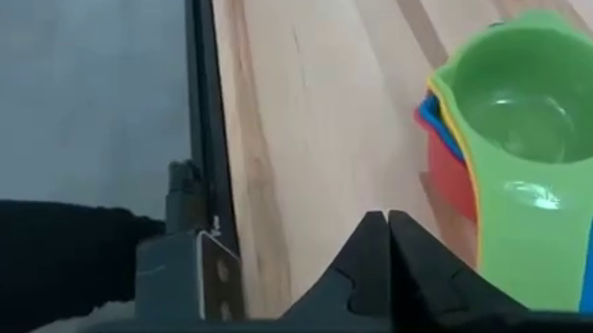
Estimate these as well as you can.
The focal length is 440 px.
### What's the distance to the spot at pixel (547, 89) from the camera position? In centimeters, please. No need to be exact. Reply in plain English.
Measured from the camera, the spot at pixel (547, 89) is 18 centimeters away.

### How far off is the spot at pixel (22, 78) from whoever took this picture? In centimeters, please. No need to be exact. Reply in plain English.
The spot at pixel (22, 78) lies at roughly 137 centimeters from the camera.

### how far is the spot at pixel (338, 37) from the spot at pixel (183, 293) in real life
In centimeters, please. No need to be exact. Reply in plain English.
Straight-line distance, the spot at pixel (183, 293) to the spot at pixel (338, 37): 19 centimeters.

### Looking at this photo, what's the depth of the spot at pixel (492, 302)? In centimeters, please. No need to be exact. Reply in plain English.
From where the picture was taken, the spot at pixel (492, 302) is about 6 centimeters away.

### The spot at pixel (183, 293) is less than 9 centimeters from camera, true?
No

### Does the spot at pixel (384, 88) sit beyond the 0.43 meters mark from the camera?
No

